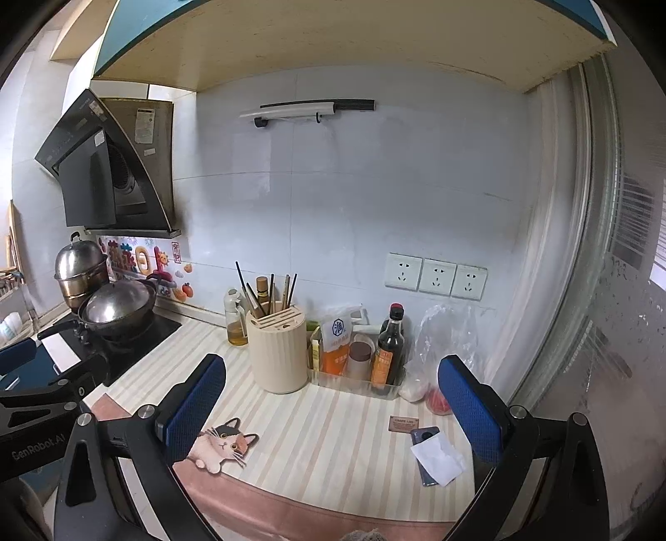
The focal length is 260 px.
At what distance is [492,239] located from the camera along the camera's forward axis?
54.8cm

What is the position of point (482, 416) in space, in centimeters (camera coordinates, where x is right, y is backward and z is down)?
(5.4, -7.3, 4.8)

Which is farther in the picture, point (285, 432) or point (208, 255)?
point (208, 255)

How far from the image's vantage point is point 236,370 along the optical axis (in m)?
0.690

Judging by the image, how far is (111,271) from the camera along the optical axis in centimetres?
102.3

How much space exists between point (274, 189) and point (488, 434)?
67.9 cm

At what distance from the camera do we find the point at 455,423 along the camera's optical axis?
540 mm

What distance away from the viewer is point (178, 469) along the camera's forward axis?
0.370 m

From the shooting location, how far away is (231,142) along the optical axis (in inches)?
23.94

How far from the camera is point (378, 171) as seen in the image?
21.99 inches

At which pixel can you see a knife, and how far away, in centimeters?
(310,110), 49.8 centimeters

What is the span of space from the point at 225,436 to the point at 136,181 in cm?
75.1

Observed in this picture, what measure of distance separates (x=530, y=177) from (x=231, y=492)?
96.5cm

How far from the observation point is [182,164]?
66.9 cm

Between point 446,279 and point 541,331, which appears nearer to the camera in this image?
point 541,331

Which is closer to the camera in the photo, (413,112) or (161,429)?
(161,429)

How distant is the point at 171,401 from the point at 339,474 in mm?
499

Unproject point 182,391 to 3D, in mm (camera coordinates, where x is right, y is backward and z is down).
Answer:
(-58, -80, 41)

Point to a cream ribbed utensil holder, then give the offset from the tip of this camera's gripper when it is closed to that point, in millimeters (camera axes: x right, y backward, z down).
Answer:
[278,352], offset (-128, -444, 120)
